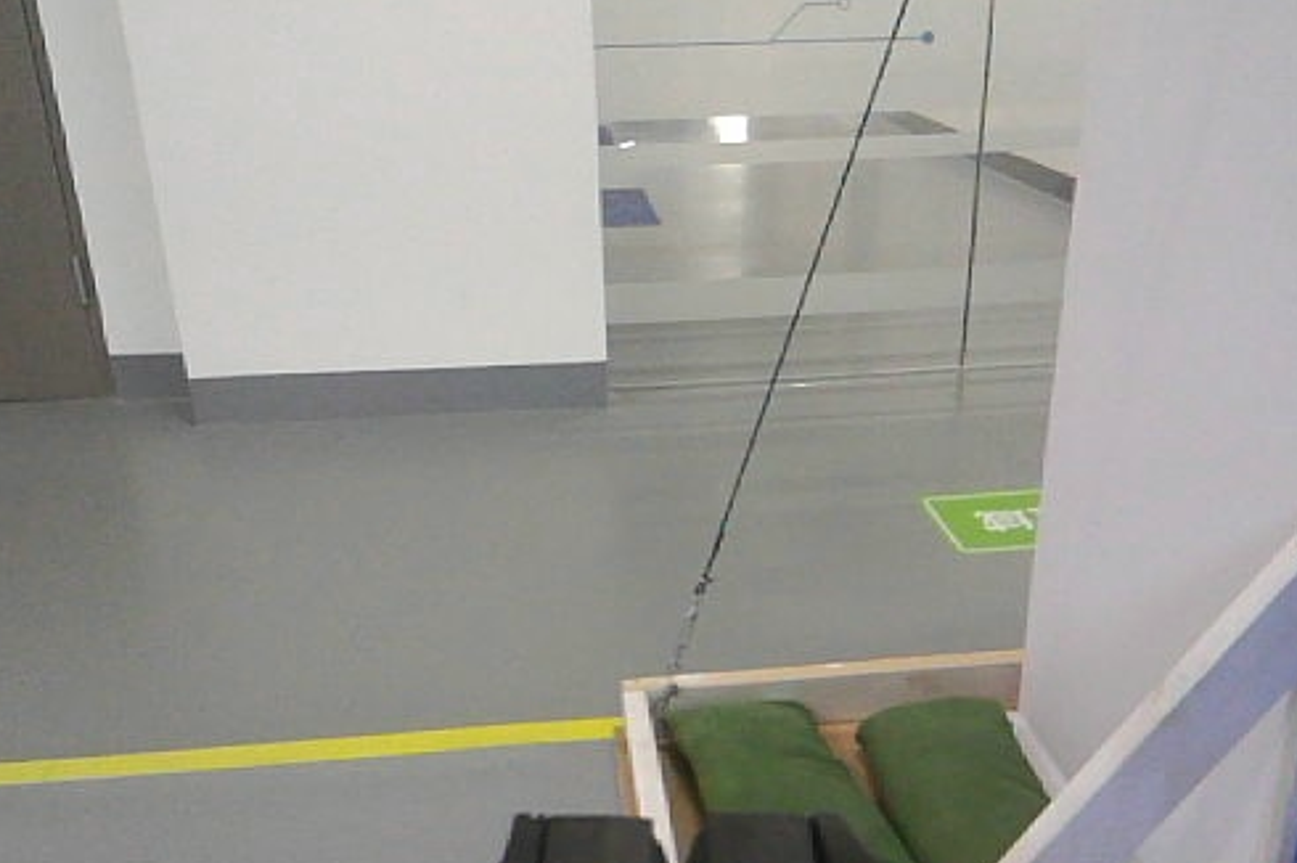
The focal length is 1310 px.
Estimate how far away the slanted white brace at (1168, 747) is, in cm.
114.5
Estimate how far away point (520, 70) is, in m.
2.91
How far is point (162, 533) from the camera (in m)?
2.56
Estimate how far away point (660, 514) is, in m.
2.60
